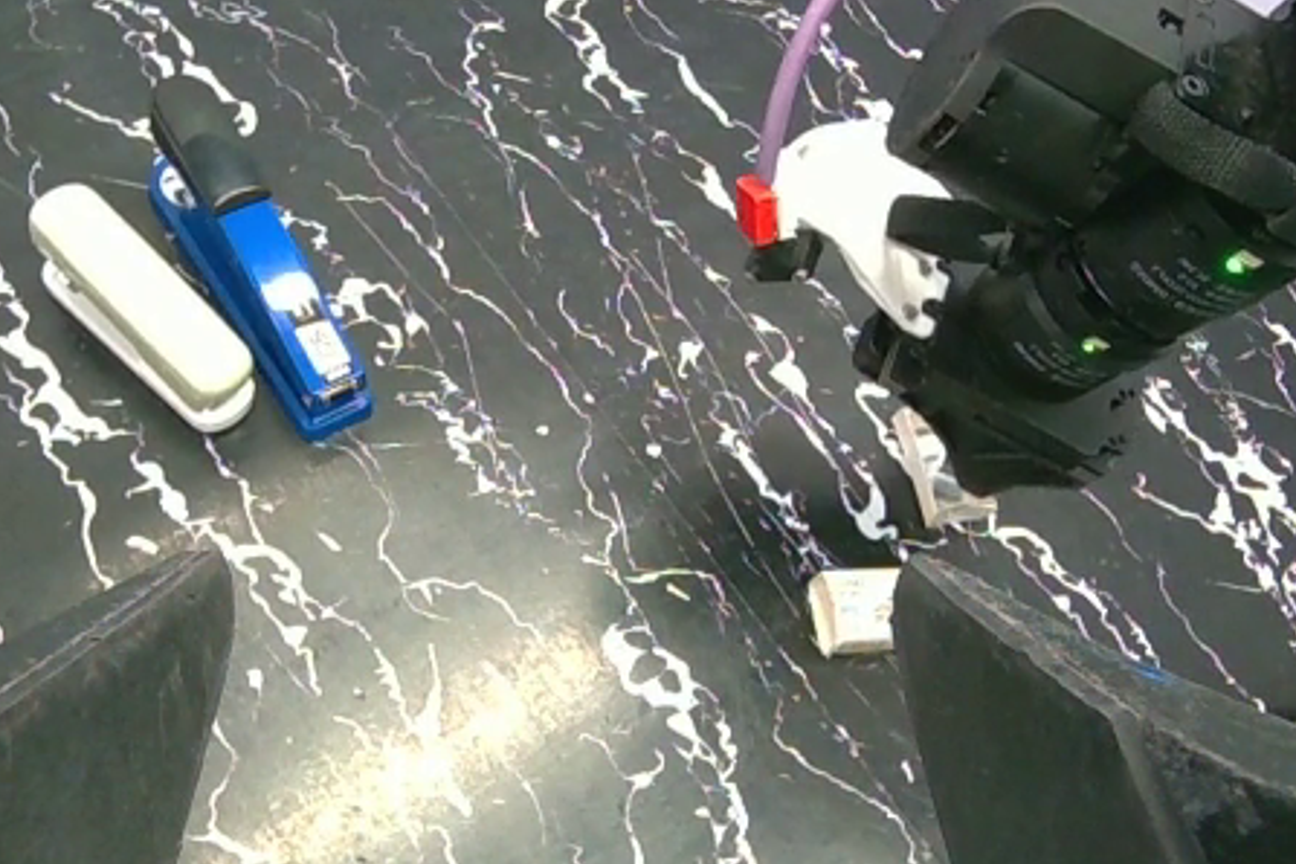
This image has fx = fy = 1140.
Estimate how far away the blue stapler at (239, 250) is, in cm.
45.8
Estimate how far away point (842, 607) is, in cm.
45.6
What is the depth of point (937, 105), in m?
0.305
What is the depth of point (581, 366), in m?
0.505
